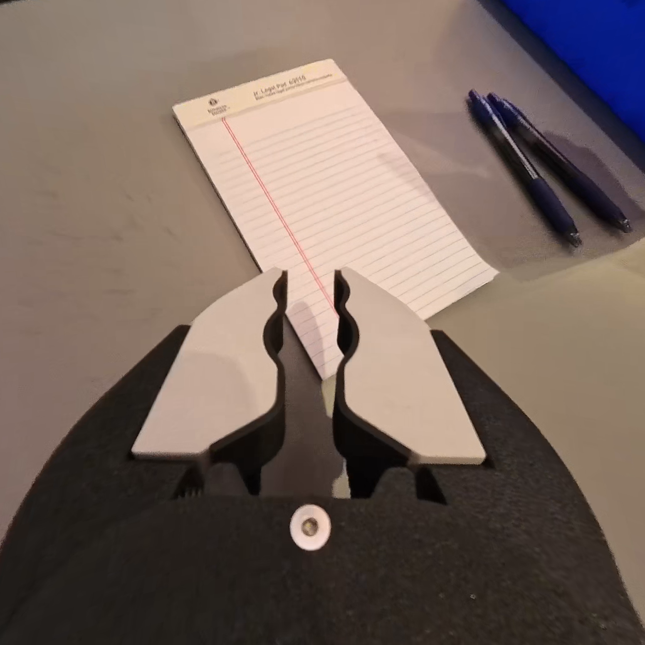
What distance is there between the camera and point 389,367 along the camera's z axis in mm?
85

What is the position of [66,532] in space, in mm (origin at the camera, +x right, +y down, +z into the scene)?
(-39, 32, 54)

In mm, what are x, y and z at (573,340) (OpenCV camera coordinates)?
(156, 9, 214)

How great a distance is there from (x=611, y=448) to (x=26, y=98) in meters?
0.414

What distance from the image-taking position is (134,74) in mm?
215

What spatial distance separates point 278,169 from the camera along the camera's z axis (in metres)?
0.212

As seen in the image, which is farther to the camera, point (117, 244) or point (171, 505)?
point (117, 244)

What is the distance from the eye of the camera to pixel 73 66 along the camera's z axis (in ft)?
0.687

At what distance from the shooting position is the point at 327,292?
19.8cm

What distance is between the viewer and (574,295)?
0.223 metres

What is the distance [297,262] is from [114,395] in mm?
140

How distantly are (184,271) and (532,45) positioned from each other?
357mm

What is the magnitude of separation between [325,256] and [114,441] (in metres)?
0.157

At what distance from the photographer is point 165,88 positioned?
216 millimetres

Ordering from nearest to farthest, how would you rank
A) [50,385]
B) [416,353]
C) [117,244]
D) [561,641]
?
[561,641] → [416,353] → [50,385] → [117,244]

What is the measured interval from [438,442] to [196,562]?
0.150 ft

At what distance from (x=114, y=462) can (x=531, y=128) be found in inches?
12.49

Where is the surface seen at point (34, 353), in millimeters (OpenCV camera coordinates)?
(-146, 14, 168)

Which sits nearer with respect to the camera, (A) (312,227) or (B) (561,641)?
(B) (561,641)

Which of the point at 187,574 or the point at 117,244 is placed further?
the point at 117,244

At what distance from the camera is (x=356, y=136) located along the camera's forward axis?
0.746ft

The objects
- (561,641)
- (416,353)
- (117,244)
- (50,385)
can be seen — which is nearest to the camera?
(561,641)

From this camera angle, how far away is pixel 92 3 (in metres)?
0.224
